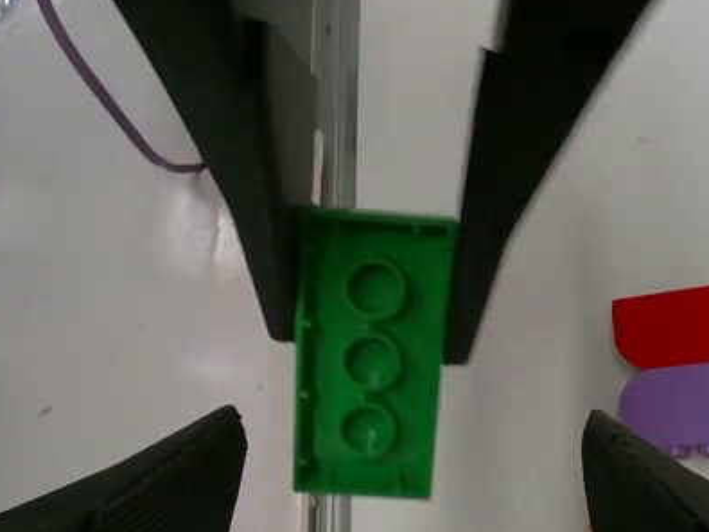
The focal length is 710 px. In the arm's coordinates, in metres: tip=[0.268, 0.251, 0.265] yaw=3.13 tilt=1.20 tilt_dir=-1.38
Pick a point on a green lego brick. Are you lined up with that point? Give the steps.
Green lego brick: pixel (374, 270)
Where the gripper would land if it went straight down: (431, 433)
Offset right in the picture ~ -0.003 m
Offset up in the picture ~ 0.032 m
Picture right, in the arm's axes = (cos(yaw), sin(yaw)) = (cos(3.13), sin(3.13)) = (-1.000, 0.012)
Picture up, in the arm's axes = (-sin(yaw), cos(yaw)) = (-0.012, -1.000)
Move = offset right * picture right + offset up * picture up = -0.003 * (-1.000, 0.012) + 0.032 * (-0.012, -1.000) = (0.003, -0.032) m
Target = tip + move = (0.268, 0.251) + (0.003, -0.032) = (0.271, 0.219) m
Distance to move = sqrt(0.003**2 + (-0.032)**2) = 0.032 m
Lined up (within 0.02 m)? 0.032 >= 0.02, so no
